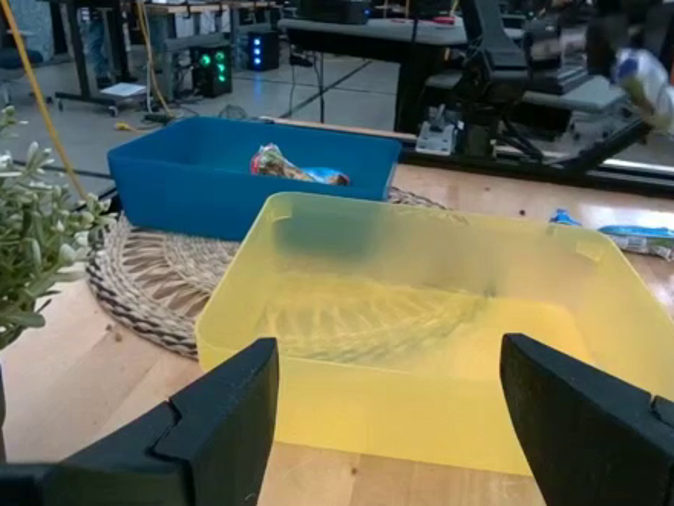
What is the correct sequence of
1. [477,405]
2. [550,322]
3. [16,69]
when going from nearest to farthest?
1. [477,405]
2. [550,322]
3. [16,69]

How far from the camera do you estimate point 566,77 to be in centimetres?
100.9

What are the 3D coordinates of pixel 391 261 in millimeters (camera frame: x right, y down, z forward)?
(45, 7, 410)

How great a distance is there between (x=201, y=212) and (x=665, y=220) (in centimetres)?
55.3

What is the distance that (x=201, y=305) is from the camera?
14.76 inches

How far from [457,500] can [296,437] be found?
0.293 feet

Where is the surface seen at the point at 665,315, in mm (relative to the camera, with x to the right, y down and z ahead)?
(188, 35, 278)

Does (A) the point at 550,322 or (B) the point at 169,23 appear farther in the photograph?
(B) the point at 169,23

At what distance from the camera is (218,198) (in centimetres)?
44.2

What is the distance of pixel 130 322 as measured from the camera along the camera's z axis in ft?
1.16

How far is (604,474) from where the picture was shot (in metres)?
0.07

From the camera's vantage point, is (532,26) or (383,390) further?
(532,26)

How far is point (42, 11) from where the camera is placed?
4.85 meters

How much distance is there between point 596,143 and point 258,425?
0.73 meters

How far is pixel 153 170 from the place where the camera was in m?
0.44

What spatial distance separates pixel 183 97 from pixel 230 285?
504.8 centimetres

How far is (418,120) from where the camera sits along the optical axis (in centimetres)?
115.9

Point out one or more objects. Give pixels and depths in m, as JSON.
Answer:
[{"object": "yellow tray", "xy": [444, 336], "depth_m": 0.364}]
